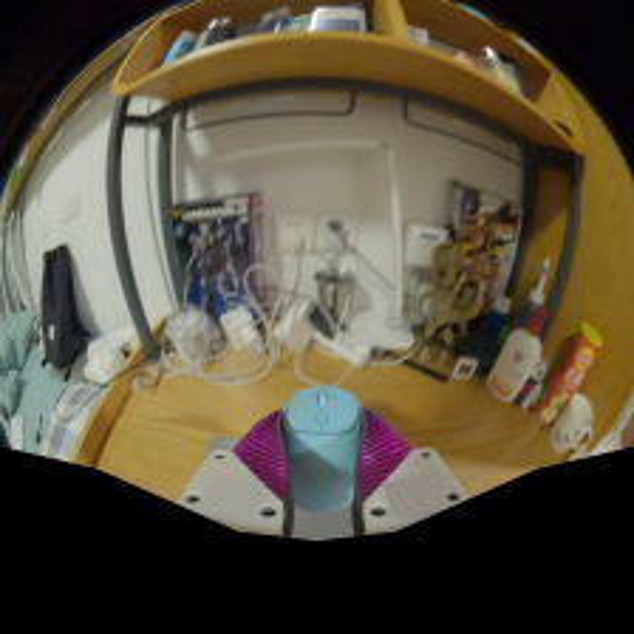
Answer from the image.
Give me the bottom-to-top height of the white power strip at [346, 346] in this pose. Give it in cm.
4.4
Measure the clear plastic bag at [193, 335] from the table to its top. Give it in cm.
8.7
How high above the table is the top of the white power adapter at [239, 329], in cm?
6.1
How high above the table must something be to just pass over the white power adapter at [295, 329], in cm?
10.3
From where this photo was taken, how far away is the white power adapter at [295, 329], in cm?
47.0
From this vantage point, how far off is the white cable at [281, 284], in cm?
58.4
